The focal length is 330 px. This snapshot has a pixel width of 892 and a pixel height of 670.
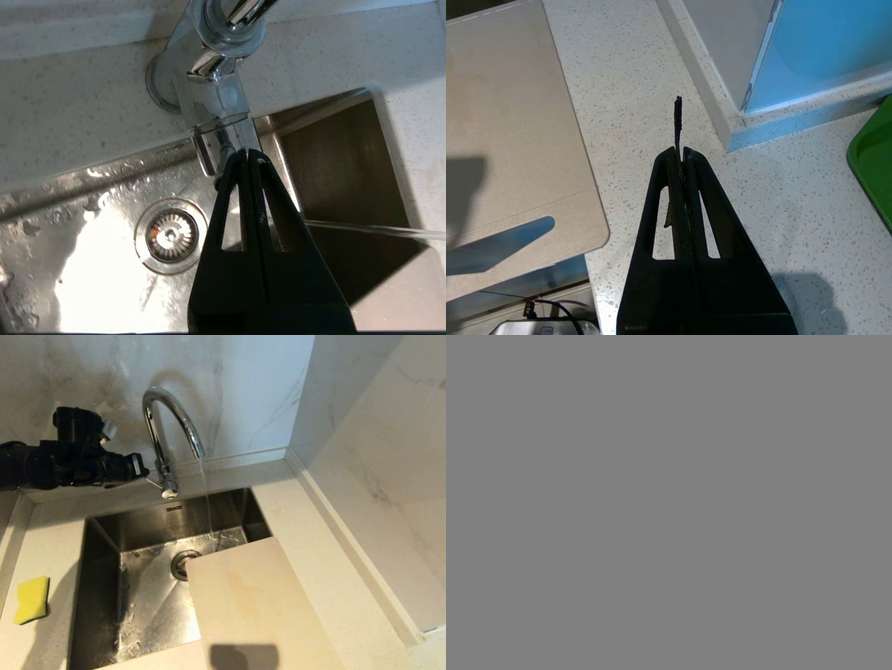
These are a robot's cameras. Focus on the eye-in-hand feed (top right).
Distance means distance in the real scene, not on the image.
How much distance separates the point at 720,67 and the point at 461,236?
0.325m

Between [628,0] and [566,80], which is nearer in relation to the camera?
[566,80]

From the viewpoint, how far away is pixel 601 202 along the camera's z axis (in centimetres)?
34.7

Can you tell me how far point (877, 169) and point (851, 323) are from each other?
0.533 feet

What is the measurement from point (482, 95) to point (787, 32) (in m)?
0.362

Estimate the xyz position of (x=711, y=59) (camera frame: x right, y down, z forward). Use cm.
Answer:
(4.5, -11.9, 36.2)

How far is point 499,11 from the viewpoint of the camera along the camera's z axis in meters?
0.460

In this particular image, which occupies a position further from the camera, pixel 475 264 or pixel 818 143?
pixel 818 143

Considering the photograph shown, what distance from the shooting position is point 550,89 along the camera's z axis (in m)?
0.405

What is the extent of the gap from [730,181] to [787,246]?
86mm

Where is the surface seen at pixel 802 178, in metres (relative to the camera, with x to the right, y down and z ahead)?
(0.142, 0.011, 0.358)

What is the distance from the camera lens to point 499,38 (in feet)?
1.440

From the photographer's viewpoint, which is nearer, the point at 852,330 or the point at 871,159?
the point at 852,330

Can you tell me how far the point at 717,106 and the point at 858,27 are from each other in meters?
0.139

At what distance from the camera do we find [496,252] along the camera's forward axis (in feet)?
1.081

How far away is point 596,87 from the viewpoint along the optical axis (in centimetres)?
40.9

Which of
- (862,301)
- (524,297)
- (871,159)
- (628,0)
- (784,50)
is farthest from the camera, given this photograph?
(524,297)

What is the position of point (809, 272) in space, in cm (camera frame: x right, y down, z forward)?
(13.4, 10.0, 31.8)

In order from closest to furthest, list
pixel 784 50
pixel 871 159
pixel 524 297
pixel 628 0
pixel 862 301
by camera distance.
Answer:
pixel 784 50 < pixel 862 301 < pixel 871 159 < pixel 628 0 < pixel 524 297

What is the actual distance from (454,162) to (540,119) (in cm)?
11.1

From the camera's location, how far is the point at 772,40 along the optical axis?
0.829 feet

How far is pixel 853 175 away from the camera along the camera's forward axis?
35.9 centimetres

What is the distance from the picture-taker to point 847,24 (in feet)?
0.866
